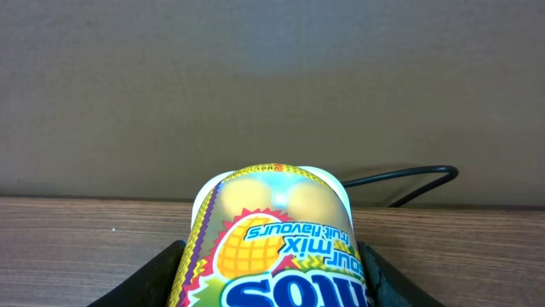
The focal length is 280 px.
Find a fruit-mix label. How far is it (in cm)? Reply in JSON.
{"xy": [271, 256], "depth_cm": 6.9}
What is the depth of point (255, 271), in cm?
6.6
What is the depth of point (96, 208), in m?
0.281
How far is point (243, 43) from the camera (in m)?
0.164
